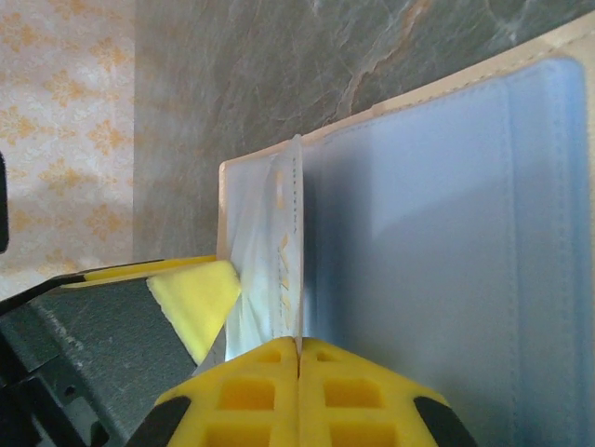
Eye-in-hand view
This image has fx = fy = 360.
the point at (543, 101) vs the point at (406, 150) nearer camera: the point at (543, 101)
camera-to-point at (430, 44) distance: 3.4 in
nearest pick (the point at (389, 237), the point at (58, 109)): the point at (389, 237)
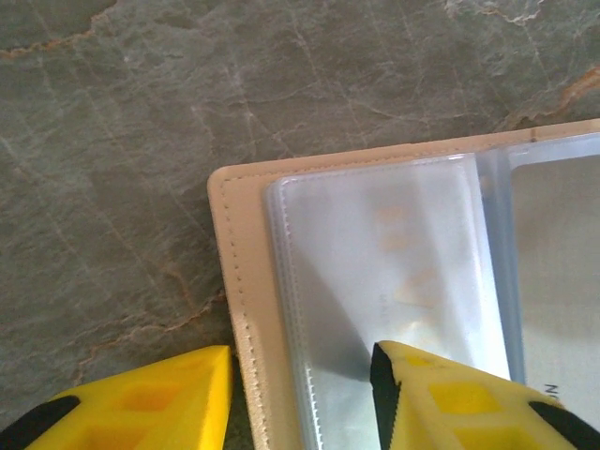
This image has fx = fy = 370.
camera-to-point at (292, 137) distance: 4.0 in
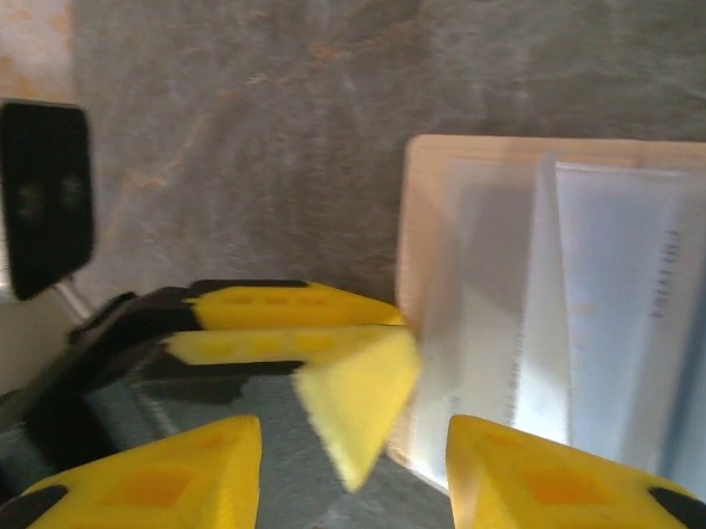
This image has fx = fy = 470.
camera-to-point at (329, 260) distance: 6.9 in
